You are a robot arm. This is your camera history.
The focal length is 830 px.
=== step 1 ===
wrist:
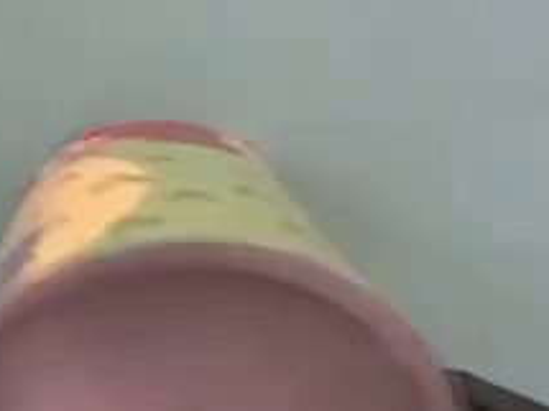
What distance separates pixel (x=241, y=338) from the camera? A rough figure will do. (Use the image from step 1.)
93 mm

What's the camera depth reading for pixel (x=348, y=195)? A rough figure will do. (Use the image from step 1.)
174 mm

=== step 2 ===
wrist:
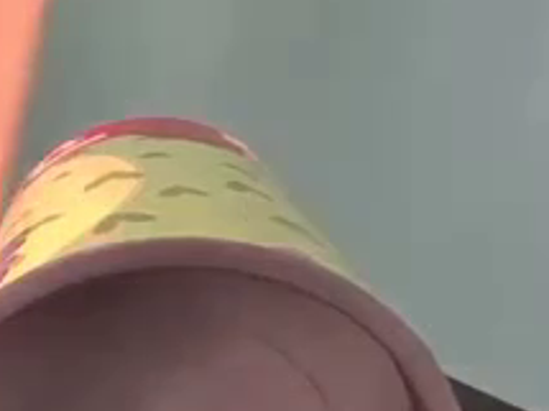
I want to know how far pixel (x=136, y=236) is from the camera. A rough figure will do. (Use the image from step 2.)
81 mm

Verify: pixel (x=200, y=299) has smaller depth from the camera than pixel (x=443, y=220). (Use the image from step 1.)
Yes

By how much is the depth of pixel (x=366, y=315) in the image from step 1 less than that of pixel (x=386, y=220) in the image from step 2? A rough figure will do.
314 mm

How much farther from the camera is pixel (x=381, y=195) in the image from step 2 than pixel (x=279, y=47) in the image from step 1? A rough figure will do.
245 mm

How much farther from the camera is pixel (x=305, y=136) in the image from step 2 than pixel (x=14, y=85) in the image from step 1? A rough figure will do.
251 mm

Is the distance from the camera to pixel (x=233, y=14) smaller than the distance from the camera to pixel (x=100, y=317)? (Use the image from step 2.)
No

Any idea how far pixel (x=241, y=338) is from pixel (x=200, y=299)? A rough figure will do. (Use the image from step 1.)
6 mm

